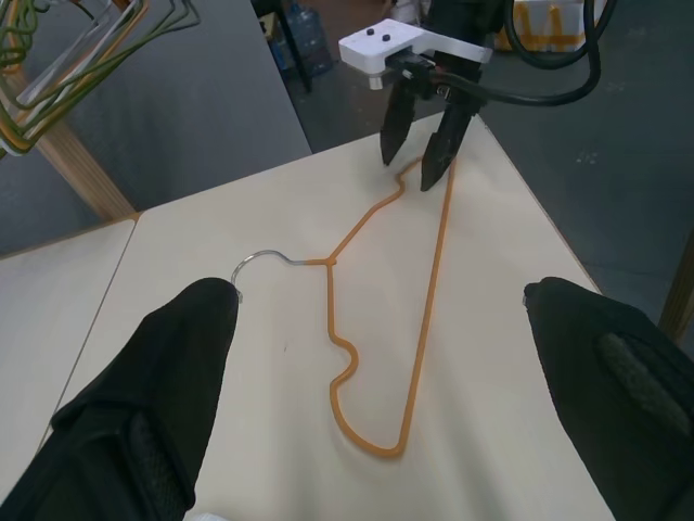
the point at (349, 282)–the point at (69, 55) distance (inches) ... 15.2
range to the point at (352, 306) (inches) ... 11.6
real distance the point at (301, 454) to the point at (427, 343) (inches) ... 3.8
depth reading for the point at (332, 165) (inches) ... 16.7
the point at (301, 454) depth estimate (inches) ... 9.1
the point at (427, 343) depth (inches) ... 10.2
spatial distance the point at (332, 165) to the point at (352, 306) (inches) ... 7.2
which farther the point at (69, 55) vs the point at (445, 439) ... point at (69, 55)
